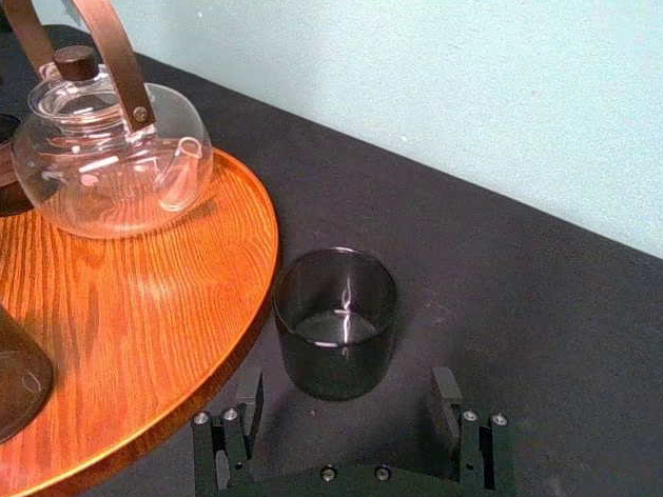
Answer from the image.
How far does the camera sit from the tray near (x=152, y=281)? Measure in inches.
It's 11.8 in away.
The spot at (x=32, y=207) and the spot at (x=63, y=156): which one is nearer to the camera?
I'd say the spot at (x=63, y=156).
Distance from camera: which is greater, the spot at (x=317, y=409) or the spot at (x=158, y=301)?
That would be the spot at (x=158, y=301).
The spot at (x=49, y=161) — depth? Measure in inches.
I'd estimate 11.3 in.
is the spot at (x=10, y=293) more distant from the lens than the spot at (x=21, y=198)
No
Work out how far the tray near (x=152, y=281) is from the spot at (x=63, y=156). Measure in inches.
It's about 4.1 in.
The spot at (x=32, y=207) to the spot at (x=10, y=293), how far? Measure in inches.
Just about 3.9 in.
